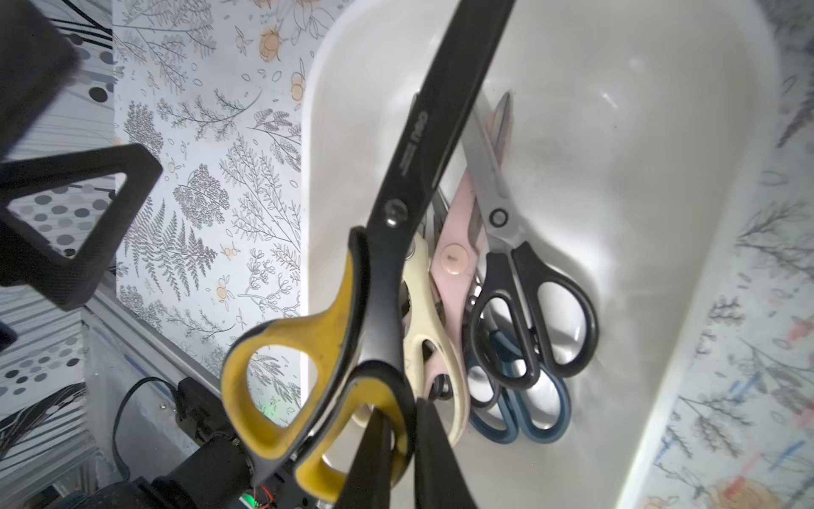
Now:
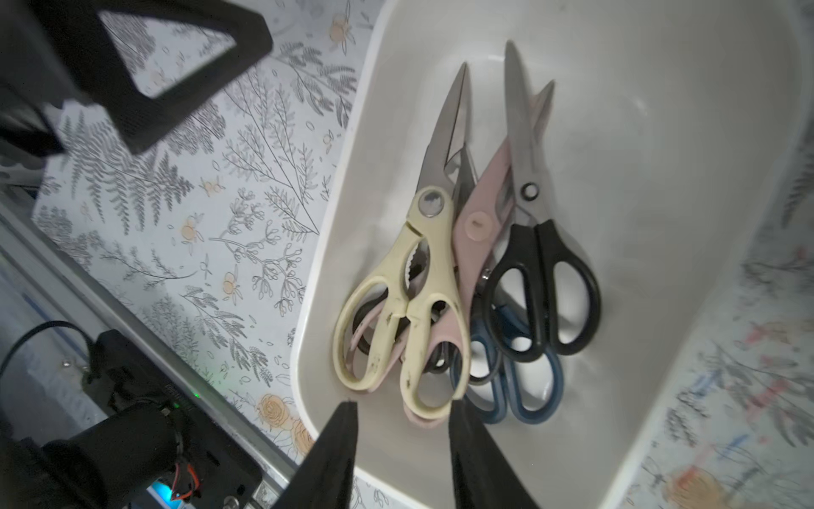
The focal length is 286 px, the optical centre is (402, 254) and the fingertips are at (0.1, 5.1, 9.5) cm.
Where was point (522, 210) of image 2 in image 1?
[494, 237]
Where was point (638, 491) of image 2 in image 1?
[677, 503]
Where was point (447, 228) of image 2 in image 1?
[422, 267]
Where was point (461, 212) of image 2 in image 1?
[436, 247]
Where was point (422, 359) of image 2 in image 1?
[419, 394]
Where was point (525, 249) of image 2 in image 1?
[502, 276]
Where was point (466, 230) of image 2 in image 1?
[444, 265]
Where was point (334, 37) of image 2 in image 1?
[296, 96]
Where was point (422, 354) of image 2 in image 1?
[418, 390]
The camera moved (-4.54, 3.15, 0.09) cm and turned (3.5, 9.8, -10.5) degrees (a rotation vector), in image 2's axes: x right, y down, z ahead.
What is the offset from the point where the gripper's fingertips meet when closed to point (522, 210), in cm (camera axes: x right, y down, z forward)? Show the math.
In image 1: (494, 237)
Lens distortion: small
Corrected for the turn = (494, 237) rotated by (-3.5, -9.8, 10.5) degrees = (442, 267)
Parallax in x = 442 - 522 = -80 px
Pixels from centre = 442 - 402 = 40 px
Depth = (focal length * move right - pixels from centre * move ahead) / parallax = (286 * (-4.54) - 40 * 0.09) / (-80) = (-1298.44 - 3.6) / (-80) = -1302.04 / (-80) = 16.3 cm
Right of the camera: about 6.8 cm
Down from the camera: about -2.3 cm
Offset = (right, down, depth) - fingertips = (6.8, -2.3, 16.3) - (0.1, 5.1, 9.5) = (6.7, -7.4, 6.8) cm
Would closing now pinch that exact spot? no
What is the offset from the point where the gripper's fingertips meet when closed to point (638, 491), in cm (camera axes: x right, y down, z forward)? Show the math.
In image 1: (677, 503)
Lens distortion: small
Corrected for the turn = (677, 503) rotated by (-3.5, -9.8, 10.5) degrees = (563, 541)
Parallax in x = 563 - 638 = -75 px
Pixels from centre = 563 - 402 = 161 px
Depth = (focal length * move right - pixels from centre * move ahead) / parallax = (286 * (-4.54) - 161 * 0.09) / (-75) = (-1298.44 - 14.49) / (-75) = -1312.93 / (-75) = 17.5 cm
Right of the camera: about 14.5 cm
Down from the camera: about 13.6 cm
Offset = (right, down, depth) - fingertips = (14.5, 13.6, 17.5) - (0.1, 5.1, 9.5) = (14.4, 8.5, 8.0) cm
Would closing now pinch that exact spot? no
